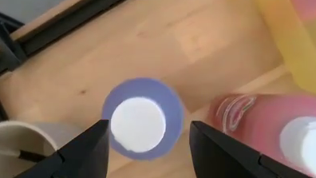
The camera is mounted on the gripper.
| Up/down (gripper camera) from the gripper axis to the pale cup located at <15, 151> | Down |
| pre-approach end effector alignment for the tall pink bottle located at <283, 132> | 7 centimeters right, then 1 centimeter down |
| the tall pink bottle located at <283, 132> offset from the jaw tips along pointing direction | 2 centimeters |
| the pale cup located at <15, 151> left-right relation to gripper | Left |
